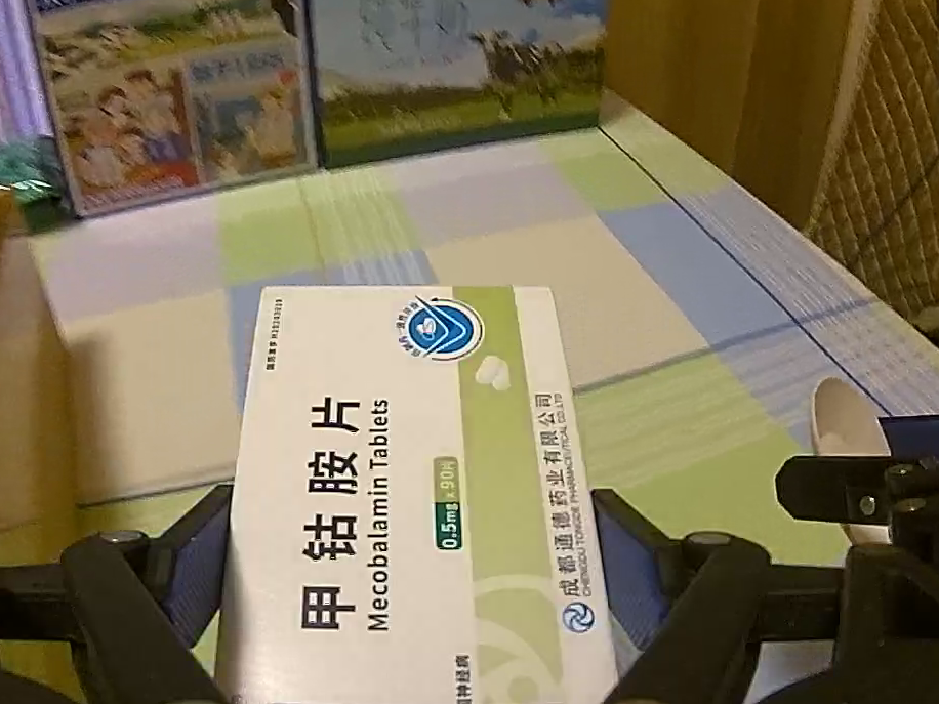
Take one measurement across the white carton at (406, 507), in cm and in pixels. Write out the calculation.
Actual size ≈ 6.8 cm
Endpoints: (233, 505), (591, 511)
Size in pixels = √((591 − 233)² + (511 − 505)²) = 358 px
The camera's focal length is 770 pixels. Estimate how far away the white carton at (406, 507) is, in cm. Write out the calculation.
Distance from the camera = focal length × actual size / size in pixels = 770 × 6.8 / 358 = 14.6 cm
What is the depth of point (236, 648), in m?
0.12
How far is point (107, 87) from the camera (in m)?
0.56
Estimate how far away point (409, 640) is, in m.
0.12
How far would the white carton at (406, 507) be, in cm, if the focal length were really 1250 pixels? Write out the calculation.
Distance from the camera = focal length × actual size / size in pixels = 1250 × 6.8 / 358 = 23.7 cm
